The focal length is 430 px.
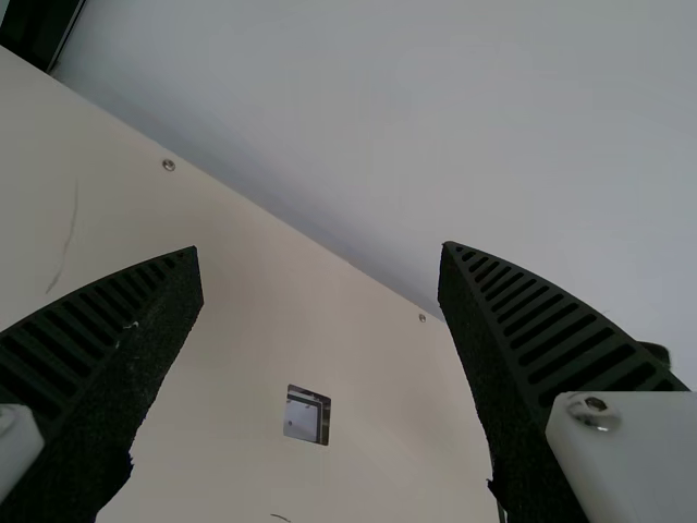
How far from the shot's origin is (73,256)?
341 mm

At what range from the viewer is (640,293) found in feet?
2.289

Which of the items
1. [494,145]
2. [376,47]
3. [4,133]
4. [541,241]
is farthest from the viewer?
[541,241]

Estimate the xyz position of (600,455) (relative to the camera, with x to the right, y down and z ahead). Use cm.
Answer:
(3.7, 2.9, 6.1)

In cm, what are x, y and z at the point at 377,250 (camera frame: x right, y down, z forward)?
(4.4, -0.7, 64.1)

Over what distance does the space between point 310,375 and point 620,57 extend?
46.1cm

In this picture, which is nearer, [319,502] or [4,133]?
[4,133]

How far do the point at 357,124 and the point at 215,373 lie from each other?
0.988 ft

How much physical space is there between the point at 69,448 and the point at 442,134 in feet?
1.569

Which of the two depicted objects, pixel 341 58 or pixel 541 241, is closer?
pixel 341 58

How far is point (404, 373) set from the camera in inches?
23.32

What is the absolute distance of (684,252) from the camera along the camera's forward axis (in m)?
0.615

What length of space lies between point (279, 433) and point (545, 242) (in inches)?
18.01

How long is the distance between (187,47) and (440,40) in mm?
246

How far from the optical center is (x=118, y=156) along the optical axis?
15.94 inches

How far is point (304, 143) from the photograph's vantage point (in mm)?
495

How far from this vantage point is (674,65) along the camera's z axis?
0.428m

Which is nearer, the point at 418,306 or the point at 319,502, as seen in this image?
the point at 319,502

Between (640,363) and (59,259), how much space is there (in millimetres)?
380

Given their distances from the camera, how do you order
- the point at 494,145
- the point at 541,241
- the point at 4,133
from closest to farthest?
the point at 4,133 < the point at 494,145 < the point at 541,241

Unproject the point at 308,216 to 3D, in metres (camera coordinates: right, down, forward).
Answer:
(-0.054, -0.053, 0.585)

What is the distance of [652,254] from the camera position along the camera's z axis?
2.052ft

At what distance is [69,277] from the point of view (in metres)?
0.332
